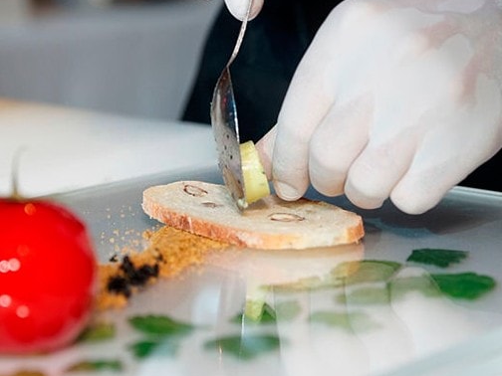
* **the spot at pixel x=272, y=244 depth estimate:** 0.711 meters
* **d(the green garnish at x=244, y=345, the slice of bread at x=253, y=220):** 0.154 meters
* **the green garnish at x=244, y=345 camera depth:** 0.591 meters
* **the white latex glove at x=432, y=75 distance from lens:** 0.733 meters
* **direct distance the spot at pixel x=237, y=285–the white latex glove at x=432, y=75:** 0.143 meters
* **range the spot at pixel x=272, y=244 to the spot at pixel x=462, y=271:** 0.086 meters
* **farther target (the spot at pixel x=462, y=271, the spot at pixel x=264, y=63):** the spot at pixel x=264, y=63
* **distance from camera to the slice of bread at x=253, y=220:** 0.740 meters
